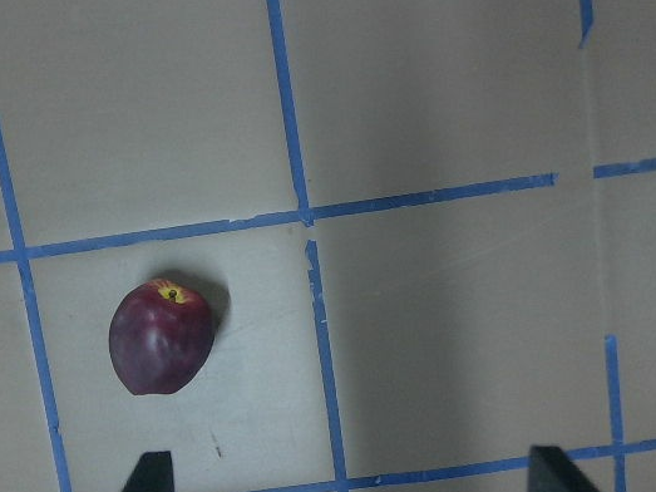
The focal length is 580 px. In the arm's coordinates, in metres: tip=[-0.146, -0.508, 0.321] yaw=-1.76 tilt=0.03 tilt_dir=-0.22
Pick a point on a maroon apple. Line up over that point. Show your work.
Maroon apple: pixel (161, 336)
Spot straight below the gripper: (319, 287)
Offset right in the image: about -0.118 m
Offset up in the image: about -0.024 m
Image right, in the arm's axes = (cos(yaw), sin(yaw)) = (cos(-1.76), sin(-1.76)) = (-0.188, -0.982)
Image up, in the arm's axes = (-sin(yaw), cos(yaw)) = (0.982, -0.188)
Move = offset right * image right + offset up * image up = -0.118 * (-0.188, -0.982) + (-0.024) * (0.982, -0.188) = (-0.001, 0.120) m
Goal = tip + move = (-0.146, -0.508) + (-0.001, 0.120) = (-0.147, -0.388) m
Length of the move = sqrt((-0.001)^2 + 0.120^2) = 0.120 m
Lined up before the move (within 0.02 m)? 0.120 >= 0.02, so no
